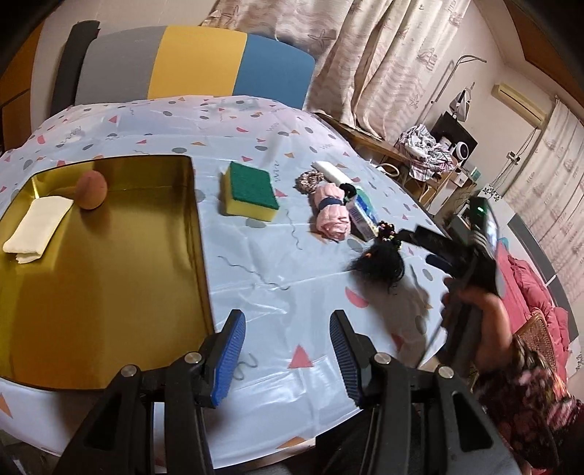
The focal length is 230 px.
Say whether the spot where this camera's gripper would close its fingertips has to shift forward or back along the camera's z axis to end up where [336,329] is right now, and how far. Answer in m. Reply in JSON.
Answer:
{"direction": "back", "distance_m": 0.024}

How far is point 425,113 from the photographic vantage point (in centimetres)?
154.8

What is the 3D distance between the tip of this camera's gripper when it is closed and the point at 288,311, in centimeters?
9.7

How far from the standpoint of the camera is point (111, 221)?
214 millimetres

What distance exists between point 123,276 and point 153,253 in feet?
0.143

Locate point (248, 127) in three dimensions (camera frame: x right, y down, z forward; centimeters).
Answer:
(-11.2, -37.3, 57.5)

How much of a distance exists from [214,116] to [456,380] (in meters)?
0.810

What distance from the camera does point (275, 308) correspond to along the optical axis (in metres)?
0.222

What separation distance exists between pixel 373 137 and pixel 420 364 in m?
1.293

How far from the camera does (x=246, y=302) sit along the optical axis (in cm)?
21.4

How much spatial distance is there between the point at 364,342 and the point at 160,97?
106.8cm

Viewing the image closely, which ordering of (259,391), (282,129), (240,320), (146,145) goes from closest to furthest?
(240,320) → (259,391) → (146,145) → (282,129)

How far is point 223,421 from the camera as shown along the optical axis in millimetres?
134

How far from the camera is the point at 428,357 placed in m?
0.251

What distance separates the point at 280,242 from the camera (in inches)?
11.60

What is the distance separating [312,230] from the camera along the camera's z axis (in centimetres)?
34.5

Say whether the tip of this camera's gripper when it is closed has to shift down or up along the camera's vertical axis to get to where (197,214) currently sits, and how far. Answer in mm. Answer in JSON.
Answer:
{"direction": "up", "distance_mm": 71}

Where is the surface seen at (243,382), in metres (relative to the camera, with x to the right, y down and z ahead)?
(-0.036, 0.104, 0.161)

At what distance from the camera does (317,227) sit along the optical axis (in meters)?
0.339

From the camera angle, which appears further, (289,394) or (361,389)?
(289,394)

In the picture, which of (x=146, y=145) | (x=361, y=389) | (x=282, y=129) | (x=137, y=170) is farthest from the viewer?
(x=282, y=129)

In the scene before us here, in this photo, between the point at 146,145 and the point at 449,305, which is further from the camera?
the point at 146,145

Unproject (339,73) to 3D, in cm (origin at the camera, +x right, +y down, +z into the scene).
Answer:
(28.7, -99.7, 90.9)

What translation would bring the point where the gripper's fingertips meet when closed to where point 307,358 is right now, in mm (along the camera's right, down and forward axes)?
(20, 63, 66)

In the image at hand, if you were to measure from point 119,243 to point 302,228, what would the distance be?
252mm

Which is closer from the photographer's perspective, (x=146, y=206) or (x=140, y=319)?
(x=140, y=319)

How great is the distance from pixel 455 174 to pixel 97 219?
8.244ft
